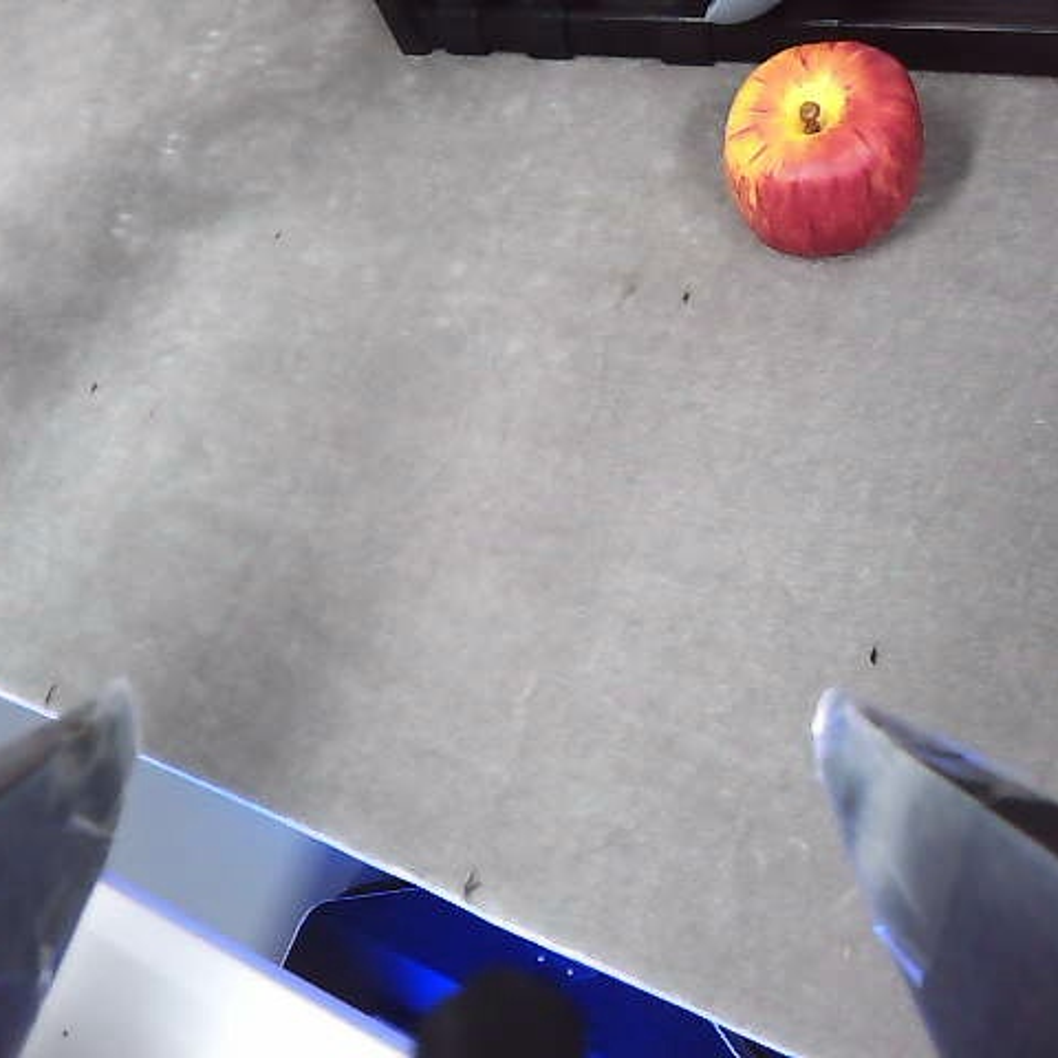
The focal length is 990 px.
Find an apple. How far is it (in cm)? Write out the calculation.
Location: (823, 153)
Opposite edges: (724, 148), (922, 148)
Apparent size = 922 − 724 = 198 px
True size ≈ 6.7 cm
Distance = focal length × true size ÷ apparent size = 990 × 6.7 ÷ 198 = 33.5 cm
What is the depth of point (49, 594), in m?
0.471
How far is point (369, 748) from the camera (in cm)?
38.9
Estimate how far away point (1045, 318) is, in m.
0.360
